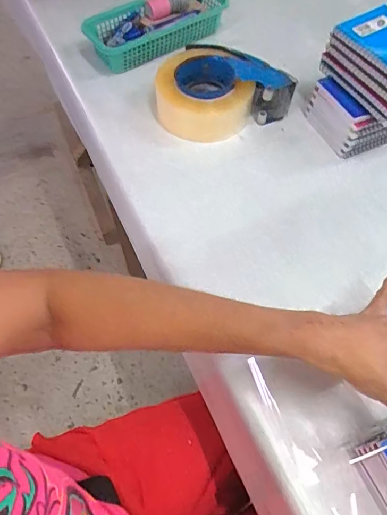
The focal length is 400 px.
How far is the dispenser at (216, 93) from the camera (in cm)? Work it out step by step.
Endpoints: (153, 82), (297, 82)
Physical size ≈ 19.7 cm
Apparent size = 297 − 153 = 144 px
Distance = focal length × physical size / apparent size = 400 × 19.7 / 144 = 54.7 cm
